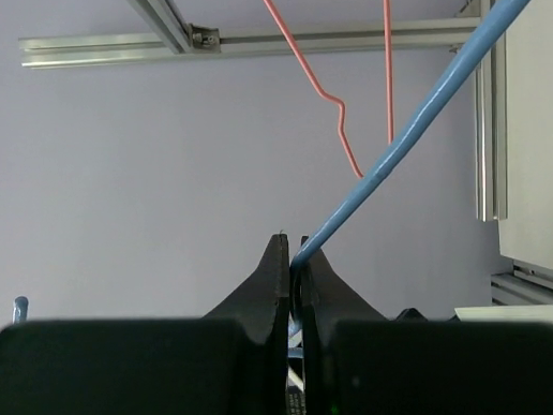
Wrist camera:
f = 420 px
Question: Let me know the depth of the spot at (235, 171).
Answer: ~70.6 cm

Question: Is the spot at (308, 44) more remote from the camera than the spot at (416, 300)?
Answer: no

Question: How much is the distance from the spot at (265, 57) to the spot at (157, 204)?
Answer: ~30.2 cm

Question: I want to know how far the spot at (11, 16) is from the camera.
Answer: ~68.4 cm

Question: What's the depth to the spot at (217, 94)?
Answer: ~69.3 cm

